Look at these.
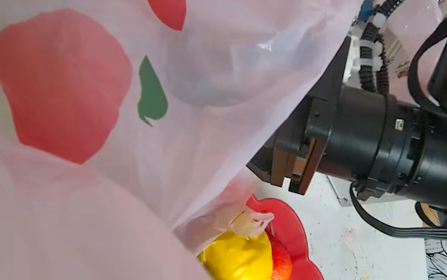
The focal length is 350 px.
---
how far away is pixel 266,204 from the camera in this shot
346 millimeters

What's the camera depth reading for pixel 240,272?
258 millimeters

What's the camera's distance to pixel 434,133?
184 millimeters

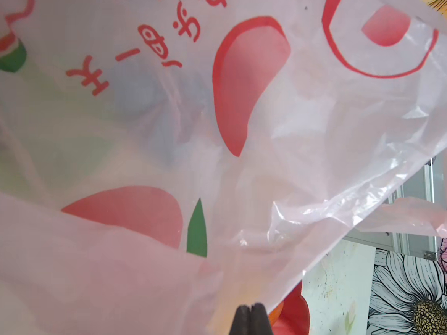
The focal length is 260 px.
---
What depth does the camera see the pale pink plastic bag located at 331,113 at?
129 millimeters

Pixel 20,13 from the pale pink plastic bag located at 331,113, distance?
142 millimeters

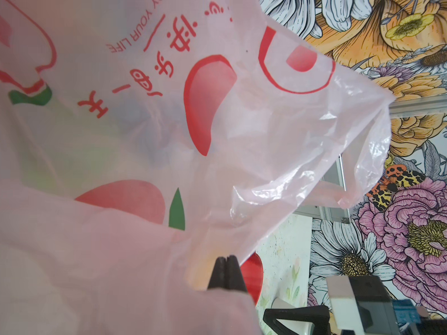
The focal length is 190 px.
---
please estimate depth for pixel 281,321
268 millimeters

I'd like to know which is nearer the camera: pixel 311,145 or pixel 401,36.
pixel 311,145

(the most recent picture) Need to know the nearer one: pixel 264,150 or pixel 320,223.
pixel 264,150

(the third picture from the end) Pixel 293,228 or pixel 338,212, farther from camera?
pixel 338,212

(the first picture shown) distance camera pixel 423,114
190 millimeters

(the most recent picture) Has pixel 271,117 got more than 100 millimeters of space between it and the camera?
yes

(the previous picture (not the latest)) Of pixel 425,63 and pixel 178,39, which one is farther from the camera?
pixel 178,39

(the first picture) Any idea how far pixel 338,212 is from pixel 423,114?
318 millimeters

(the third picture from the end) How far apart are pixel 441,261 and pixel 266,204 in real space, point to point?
584 millimeters

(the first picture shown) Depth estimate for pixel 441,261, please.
683 millimeters

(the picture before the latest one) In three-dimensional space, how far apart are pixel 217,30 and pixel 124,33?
45 millimeters

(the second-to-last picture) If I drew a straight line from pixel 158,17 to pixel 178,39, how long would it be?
13 millimeters

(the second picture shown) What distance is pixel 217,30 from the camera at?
133 millimeters

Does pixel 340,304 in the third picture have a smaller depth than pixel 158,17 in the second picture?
no

